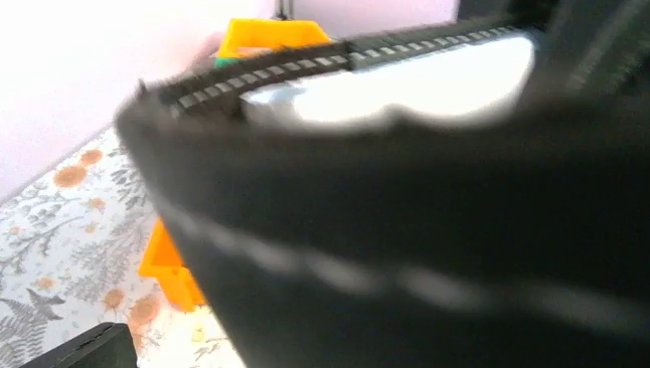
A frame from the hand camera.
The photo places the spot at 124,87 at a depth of 65.3 centimeters.
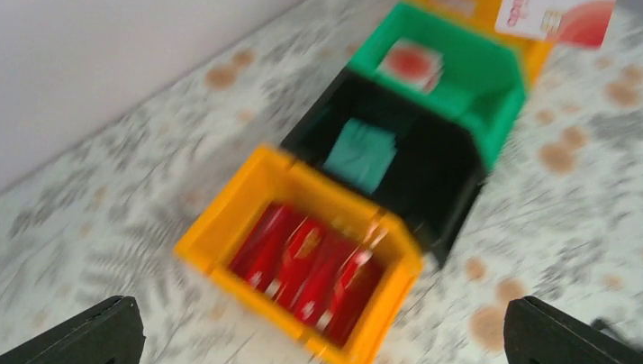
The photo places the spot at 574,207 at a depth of 42.1 centimeters.
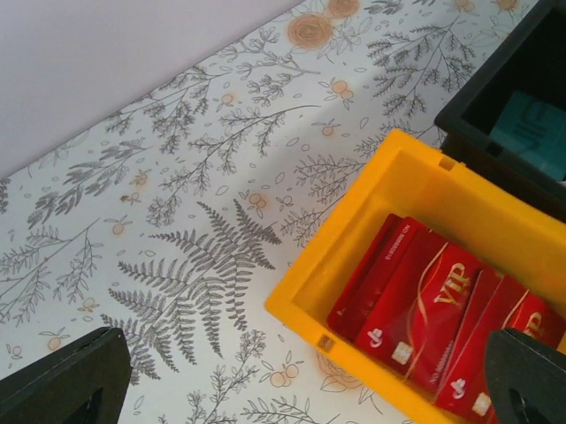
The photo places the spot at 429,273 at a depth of 23.3 centimeters.
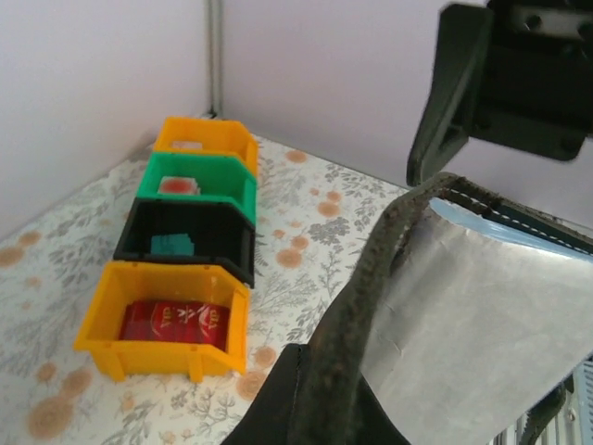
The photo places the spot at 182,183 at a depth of 68.9 centimeters.
